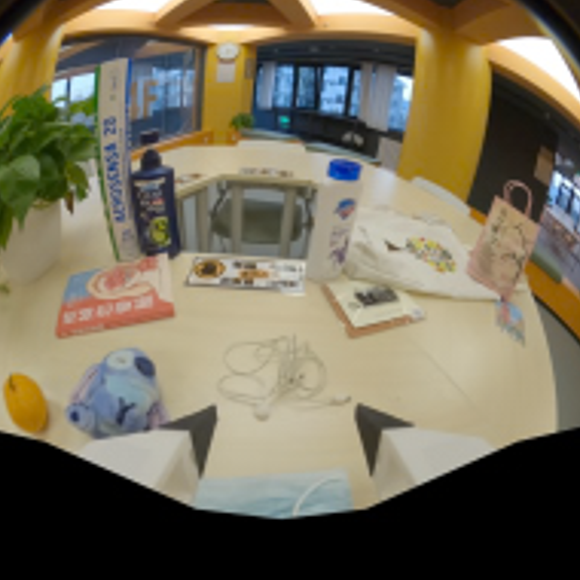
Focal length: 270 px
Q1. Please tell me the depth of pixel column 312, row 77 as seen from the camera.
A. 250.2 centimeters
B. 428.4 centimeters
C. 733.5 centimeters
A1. B.

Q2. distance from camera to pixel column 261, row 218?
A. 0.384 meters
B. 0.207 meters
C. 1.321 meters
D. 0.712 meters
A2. C.

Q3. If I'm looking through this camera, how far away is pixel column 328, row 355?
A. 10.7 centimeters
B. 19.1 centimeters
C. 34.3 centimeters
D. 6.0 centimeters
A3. C.

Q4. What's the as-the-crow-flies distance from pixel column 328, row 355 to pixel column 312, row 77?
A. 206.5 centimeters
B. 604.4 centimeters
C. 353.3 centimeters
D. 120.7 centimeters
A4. B.

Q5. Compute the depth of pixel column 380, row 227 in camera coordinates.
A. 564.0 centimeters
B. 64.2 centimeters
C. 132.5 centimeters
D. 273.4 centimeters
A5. B.

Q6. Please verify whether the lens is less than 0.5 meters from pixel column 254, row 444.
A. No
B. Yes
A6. B.

